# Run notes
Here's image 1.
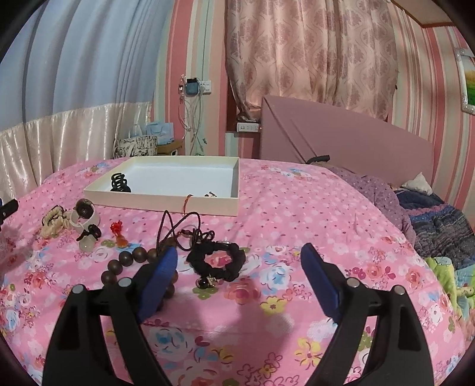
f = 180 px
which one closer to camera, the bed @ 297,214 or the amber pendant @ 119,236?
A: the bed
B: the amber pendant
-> B
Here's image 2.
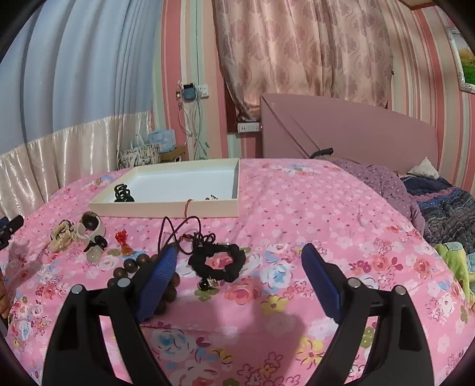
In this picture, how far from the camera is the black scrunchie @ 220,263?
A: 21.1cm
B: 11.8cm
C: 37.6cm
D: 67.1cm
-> A
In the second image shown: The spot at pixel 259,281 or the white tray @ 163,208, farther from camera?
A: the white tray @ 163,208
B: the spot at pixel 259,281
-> A
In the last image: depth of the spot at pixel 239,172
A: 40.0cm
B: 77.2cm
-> A
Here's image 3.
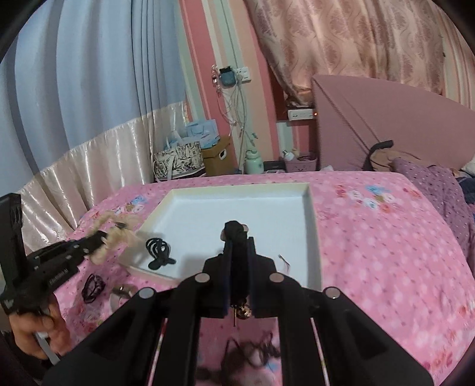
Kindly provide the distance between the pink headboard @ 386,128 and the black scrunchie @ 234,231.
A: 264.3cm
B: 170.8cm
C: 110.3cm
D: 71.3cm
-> C
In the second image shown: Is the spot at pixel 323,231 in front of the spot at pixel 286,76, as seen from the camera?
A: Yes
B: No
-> A
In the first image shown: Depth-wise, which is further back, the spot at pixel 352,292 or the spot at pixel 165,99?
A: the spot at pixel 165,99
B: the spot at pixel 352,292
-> A
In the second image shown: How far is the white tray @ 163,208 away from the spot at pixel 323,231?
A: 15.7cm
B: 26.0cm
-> B
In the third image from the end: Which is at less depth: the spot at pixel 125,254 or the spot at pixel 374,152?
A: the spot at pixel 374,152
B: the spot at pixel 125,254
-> B
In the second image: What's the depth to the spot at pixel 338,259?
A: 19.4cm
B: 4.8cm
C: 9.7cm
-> A
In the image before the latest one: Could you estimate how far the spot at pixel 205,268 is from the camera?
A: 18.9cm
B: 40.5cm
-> A
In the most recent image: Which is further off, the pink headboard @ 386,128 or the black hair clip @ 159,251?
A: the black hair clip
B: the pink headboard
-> B
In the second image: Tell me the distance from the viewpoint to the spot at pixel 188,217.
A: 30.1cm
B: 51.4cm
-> A
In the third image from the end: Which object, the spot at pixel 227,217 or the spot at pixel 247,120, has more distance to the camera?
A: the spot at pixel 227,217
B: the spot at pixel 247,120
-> B
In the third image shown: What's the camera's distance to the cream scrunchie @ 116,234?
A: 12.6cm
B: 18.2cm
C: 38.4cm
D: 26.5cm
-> B
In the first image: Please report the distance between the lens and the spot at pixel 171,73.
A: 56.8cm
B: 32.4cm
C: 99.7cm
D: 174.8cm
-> C
